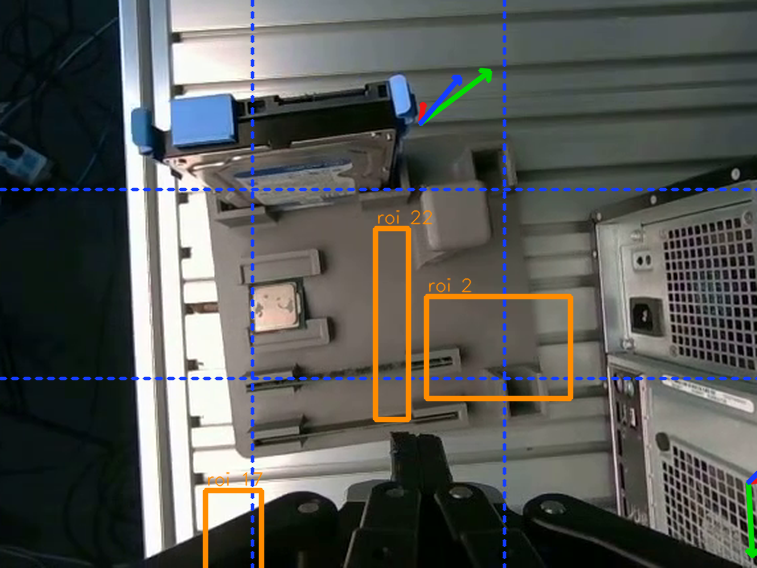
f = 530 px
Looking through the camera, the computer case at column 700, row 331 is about 0.285 m away.
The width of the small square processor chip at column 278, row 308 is 0.033 m.
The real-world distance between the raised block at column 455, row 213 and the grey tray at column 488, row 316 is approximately 0.155 m.
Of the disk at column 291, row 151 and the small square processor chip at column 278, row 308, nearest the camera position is the disk.
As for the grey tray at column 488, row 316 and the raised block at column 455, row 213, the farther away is the grey tray.
